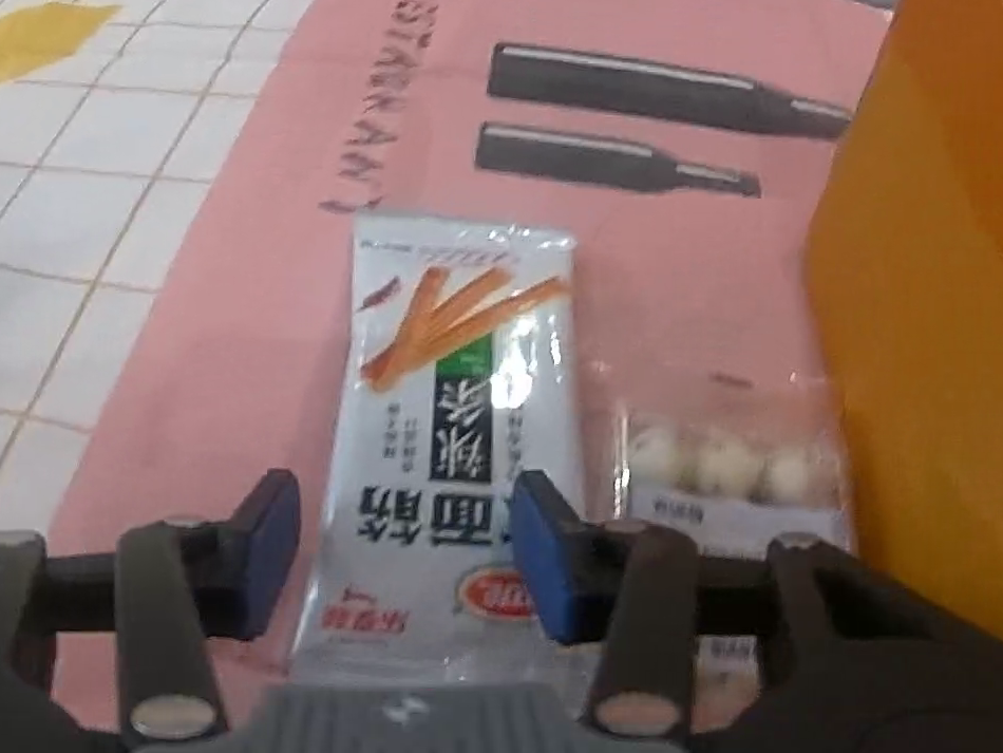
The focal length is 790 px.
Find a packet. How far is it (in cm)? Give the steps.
Location: (462, 374)
Edge pixels: (333, 445), (580, 464)
Apparent size = √((580 − 333)² + (464 − 445)²) = 248 px
Actual size ≈ 5.5 cm
Depth = focal length × actual size / apparent size = 790 × 5.5 / 248 = 17.5 cm
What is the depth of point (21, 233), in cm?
22.7
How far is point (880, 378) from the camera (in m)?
0.167
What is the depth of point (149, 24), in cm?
31.3
